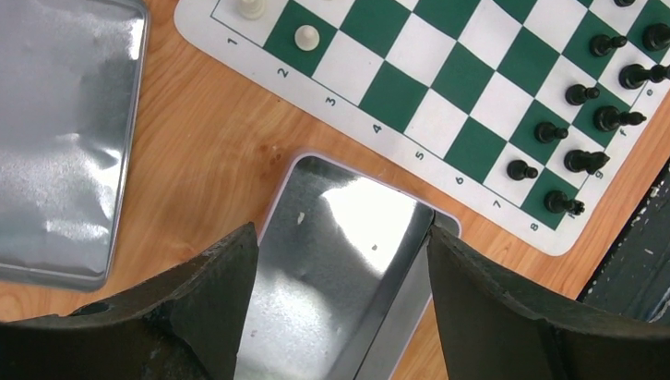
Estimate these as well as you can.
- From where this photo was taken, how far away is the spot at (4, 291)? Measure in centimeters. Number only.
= 27.2
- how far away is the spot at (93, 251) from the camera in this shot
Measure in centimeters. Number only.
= 27.2
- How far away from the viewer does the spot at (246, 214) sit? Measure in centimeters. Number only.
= 28.1
